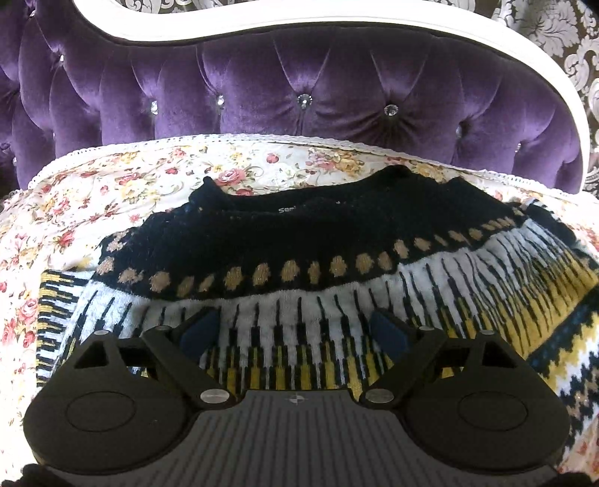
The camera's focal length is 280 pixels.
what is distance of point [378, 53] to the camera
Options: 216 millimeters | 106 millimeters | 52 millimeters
216 millimeters

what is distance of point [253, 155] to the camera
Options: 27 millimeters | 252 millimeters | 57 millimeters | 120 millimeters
252 millimeters

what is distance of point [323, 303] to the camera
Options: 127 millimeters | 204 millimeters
127 millimeters

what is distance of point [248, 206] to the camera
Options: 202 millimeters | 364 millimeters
202 millimeters

